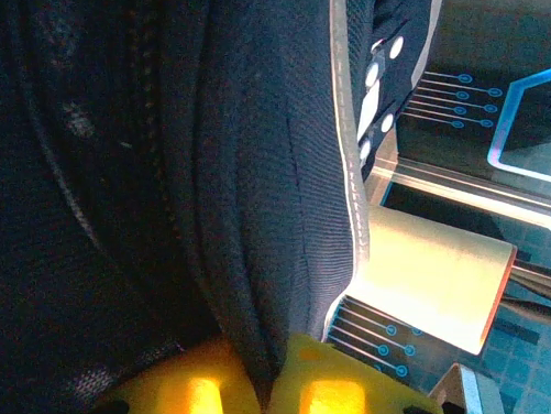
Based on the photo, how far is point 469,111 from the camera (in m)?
0.63

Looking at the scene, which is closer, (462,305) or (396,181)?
(462,305)

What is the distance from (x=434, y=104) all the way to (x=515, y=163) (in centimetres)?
17.4

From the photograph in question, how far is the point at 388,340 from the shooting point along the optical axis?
0.75 meters

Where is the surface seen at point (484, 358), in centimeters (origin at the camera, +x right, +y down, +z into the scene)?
(34.0, 24.6, 70.7)

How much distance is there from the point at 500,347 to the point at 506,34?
48.9 centimetres

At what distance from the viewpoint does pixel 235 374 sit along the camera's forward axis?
0.07 m

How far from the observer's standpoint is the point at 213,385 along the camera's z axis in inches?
2.78

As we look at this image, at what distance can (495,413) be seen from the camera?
0.719 ft

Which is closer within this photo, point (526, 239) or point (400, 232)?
point (400, 232)

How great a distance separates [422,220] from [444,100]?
209 millimetres

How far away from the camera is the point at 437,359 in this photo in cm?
72.5

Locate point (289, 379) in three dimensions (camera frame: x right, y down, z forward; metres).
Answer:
(0.002, 0.028, 0.071)

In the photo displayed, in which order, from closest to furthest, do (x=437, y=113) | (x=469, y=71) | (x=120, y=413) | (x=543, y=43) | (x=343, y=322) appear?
(x=120, y=413)
(x=543, y=43)
(x=469, y=71)
(x=437, y=113)
(x=343, y=322)

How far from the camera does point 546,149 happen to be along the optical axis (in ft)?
2.06

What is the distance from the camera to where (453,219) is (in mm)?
799

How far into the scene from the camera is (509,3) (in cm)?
44.2

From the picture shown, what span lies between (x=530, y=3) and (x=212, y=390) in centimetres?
50.8

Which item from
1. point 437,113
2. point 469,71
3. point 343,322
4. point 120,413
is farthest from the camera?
point 343,322

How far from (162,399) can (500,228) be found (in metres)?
0.82

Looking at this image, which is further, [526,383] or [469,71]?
[526,383]

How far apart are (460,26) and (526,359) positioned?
0.52 meters

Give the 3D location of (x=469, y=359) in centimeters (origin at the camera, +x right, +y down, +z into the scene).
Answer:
(31.7, 24.9, 71.2)
